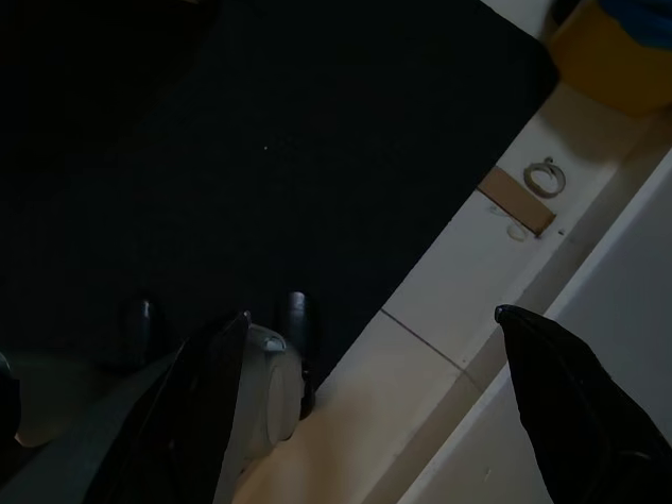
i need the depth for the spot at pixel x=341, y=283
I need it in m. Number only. 0.68
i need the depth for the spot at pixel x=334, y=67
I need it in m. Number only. 0.68
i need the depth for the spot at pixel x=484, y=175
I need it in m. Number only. 0.68
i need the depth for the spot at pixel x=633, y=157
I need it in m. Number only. 0.66
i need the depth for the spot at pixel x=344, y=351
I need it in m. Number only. 0.68
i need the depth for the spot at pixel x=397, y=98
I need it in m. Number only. 0.68
